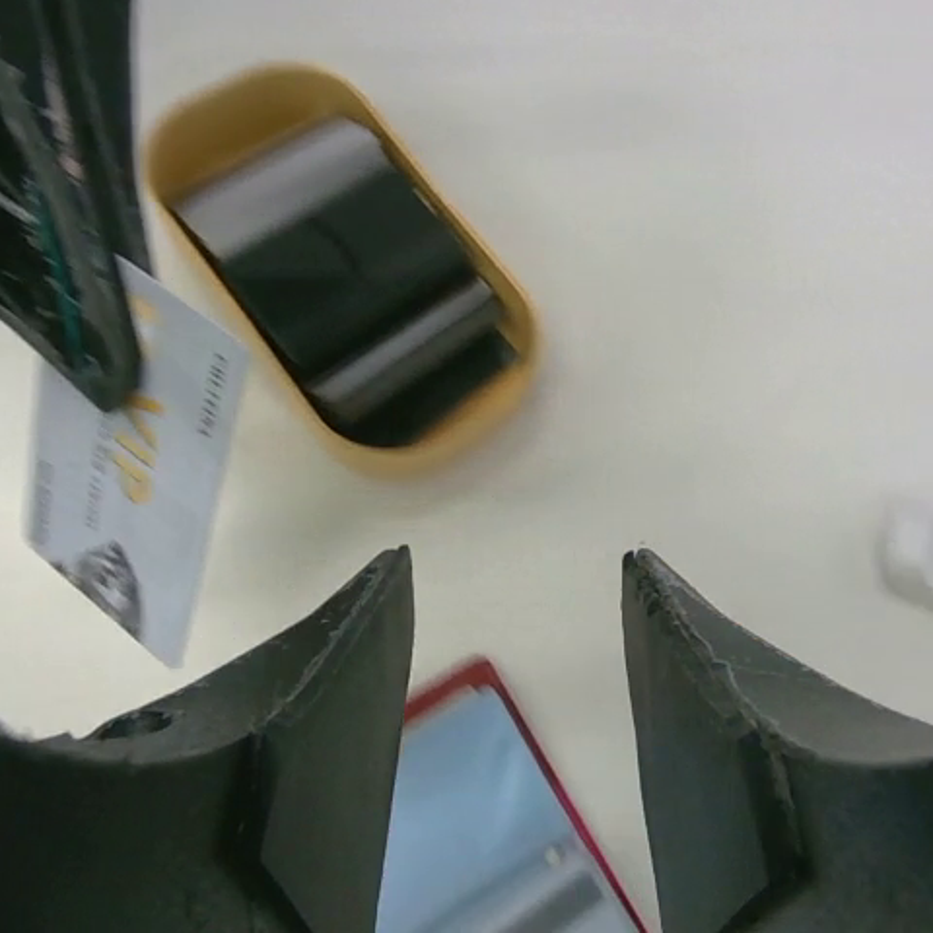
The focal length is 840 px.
Input: A puck slides from the pale grey-white VIP card @ (131,461) horizontally toward the right border of the image. Will it go over the image's central vertical line?
[A] no [B] yes
Output: [B]
Input: Suppose the image is mirrored so that its top and bottom trade places. Is the pale grey-white VIP card @ (131,461) then on the right or left side?
[A] left [B] right
Output: [A]
